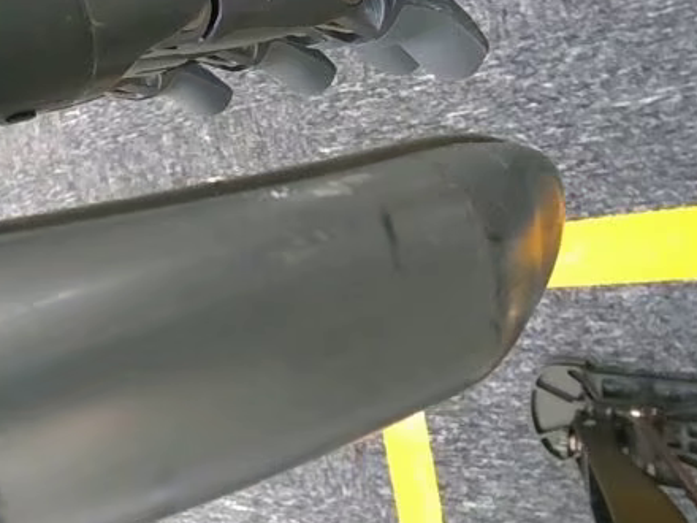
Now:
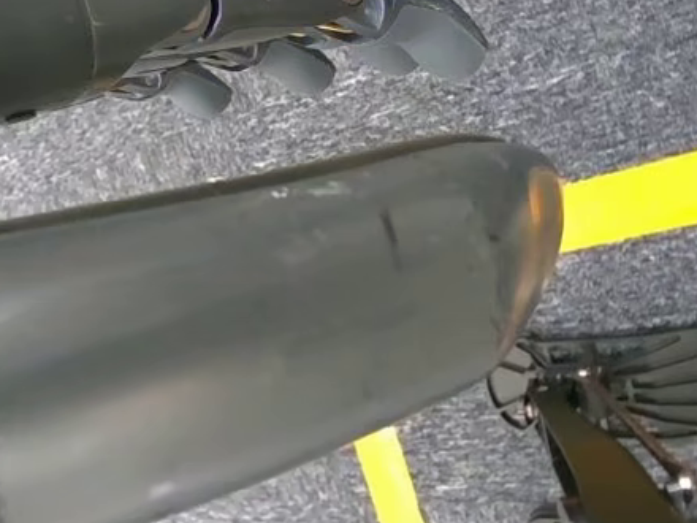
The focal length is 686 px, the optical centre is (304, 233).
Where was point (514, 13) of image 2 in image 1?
[613, 23]
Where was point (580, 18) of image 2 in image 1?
[686, 36]
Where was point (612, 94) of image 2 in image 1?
out of view
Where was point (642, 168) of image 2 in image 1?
out of view
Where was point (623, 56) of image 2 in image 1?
out of view
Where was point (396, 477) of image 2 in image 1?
[423, 485]
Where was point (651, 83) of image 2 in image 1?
out of view
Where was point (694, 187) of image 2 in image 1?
out of view
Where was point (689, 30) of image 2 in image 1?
out of view
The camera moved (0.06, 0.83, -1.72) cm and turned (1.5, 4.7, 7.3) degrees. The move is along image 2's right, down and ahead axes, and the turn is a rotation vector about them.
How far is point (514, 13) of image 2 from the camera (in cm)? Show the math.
Same point in image 1: (613, 23)
Lens distortion: small
With the camera's turn undone = (613, 23) rotated by (-1.5, -4.7, -7.3) degrees = (519, 16)
Disparity in x = 519 - 514 = 5 px, too small to triangulate
Depth by eye ≈ 62.4 cm
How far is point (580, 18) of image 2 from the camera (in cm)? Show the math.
Same point in image 1: (686, 36)
Lens distortion: small
With the camera's turn undone = (686, 36) rotated by (-1.5, -4.7, -7.3) degrees = (588, 21)
Disparity in x = 588 - 580 = 8 px, too small to triangulate
Depth by eye ≈ 59.7 cm
